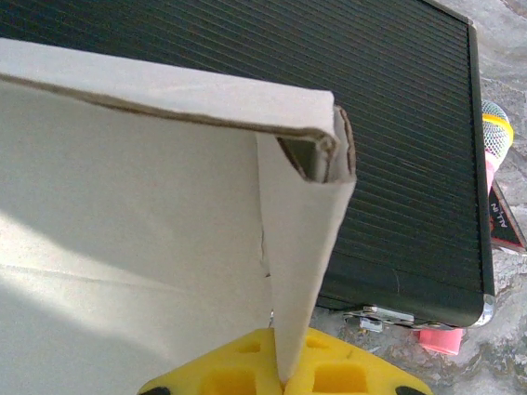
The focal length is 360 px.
Suppose a robot must pull the black case located at (395,56), not push it, so it ends up further off-centre in the image. Which side of the black case located at (395,56) should the gripper hold, right or left?
right
To move the cardboard located at (164,203) closer to the middle of the picture, which way would it have to go, left or right?
right
